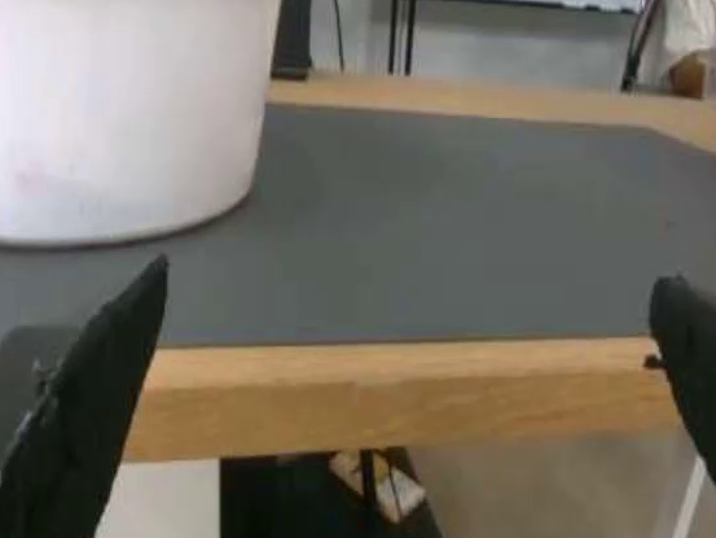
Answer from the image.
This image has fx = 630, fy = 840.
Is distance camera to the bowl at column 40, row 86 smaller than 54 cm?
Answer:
yes
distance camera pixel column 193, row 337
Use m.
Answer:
roughly 0.244 m
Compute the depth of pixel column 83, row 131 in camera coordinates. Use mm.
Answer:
roughly 270 mm
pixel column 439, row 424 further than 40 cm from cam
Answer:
no
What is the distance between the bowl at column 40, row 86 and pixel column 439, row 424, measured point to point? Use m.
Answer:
roughly 0.192 m
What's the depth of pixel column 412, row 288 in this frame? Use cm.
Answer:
roughly 29.8 cm
